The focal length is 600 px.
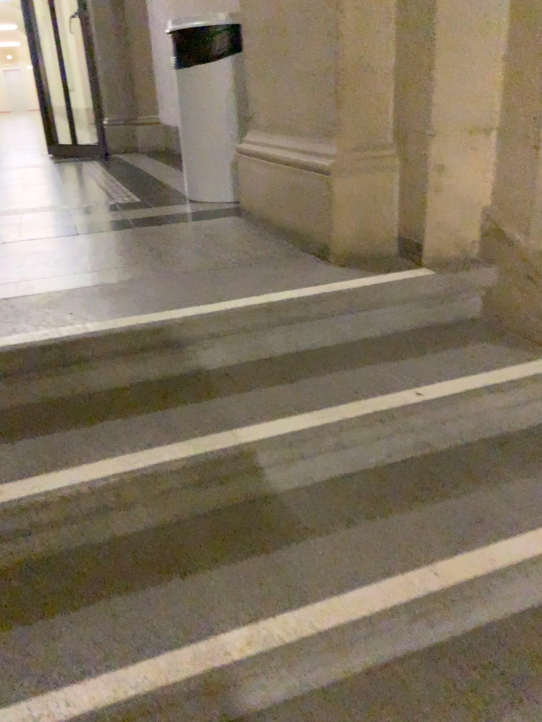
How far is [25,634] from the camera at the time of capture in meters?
0.94

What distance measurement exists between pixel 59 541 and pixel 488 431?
939 millimetres

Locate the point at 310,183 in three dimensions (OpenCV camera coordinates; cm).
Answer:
(11, -47, 165)

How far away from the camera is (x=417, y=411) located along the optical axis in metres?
1.26

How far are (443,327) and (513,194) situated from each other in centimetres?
36

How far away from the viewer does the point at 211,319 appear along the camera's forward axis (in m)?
1.35

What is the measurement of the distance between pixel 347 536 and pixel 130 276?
2.98 feet

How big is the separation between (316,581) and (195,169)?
2092 mm

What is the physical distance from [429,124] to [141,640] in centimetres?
126

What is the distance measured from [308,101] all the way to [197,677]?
141cm

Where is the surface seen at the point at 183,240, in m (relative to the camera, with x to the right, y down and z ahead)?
(-0.28, -0.37, 1.96)

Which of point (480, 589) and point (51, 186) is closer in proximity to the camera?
point (480, 589)

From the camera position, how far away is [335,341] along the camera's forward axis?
1.50 meters

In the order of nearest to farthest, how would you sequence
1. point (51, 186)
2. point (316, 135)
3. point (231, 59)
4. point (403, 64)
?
point (403, 64)
point (316, 135)
point (231, 59)
point (51, 186)

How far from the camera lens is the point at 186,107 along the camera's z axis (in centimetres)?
258

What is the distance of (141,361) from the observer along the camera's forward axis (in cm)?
135

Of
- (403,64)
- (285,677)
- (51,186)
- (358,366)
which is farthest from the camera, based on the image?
(51,186)

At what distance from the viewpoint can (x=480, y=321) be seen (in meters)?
1.57

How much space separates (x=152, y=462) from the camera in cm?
107

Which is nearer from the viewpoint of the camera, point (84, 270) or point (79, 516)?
point (79, 516)

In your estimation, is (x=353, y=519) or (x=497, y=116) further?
(x=497, y=116)

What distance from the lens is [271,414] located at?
1209 mm

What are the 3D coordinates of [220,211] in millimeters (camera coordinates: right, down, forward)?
(-197, -563, 2387)
